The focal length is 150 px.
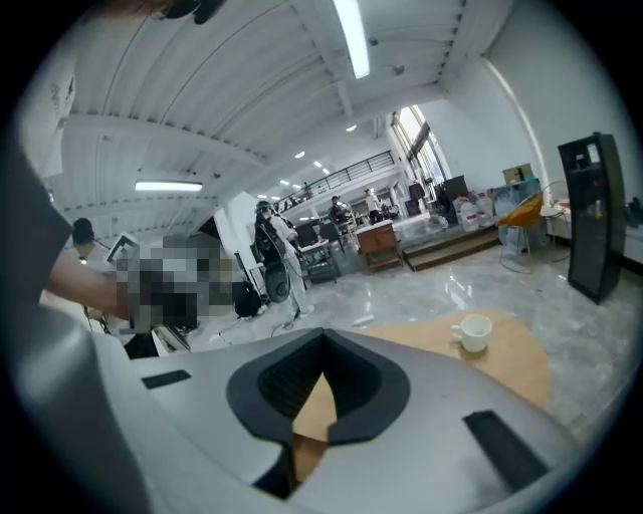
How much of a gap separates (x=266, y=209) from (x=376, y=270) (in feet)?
6.737

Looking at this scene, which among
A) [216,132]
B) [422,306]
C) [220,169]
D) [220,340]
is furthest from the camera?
[220,169]

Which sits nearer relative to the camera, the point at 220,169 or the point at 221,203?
the point at 220,169

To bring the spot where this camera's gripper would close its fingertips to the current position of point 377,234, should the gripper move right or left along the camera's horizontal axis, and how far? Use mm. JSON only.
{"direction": "right", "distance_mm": 902}

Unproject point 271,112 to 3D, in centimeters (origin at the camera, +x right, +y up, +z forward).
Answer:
(-75.9, 203.9, 174.4)

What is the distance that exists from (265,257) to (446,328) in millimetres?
1758

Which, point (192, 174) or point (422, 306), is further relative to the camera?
point (192, 174)

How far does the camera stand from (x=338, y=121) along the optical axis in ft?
7.526

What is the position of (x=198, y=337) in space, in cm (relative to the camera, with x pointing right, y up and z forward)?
(-236.5, -169.7, 215.7)

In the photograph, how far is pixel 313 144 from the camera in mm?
2547

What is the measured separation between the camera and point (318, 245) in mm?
2756

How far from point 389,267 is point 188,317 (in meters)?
4.301

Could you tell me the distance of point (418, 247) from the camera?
2.322m

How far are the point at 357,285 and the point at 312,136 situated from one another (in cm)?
285.7

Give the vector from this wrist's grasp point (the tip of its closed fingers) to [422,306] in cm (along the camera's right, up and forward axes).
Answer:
(98.3, -51.2, 116.4)

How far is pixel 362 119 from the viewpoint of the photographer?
2225mm

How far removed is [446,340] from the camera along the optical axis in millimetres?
416

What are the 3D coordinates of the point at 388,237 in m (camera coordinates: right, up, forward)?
(1.067, 0.189, 2.339)

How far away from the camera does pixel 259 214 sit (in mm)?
1694

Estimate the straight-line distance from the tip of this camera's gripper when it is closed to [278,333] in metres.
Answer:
1.997

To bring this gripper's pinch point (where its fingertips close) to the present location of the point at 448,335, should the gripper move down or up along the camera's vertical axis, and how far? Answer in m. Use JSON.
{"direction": "down", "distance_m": 0.279}

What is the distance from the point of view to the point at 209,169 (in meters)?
2.322

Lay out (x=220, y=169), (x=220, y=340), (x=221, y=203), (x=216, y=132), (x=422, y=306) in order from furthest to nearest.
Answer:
(x=221, y=203) > (x=220, y=169) > (x=220, y=340) > (x=216, y=132) > (x=422, y=306)

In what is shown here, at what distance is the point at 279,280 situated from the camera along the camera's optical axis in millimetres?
1710

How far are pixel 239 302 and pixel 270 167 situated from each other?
277.4cm

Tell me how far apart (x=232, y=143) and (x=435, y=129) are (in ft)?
14.468
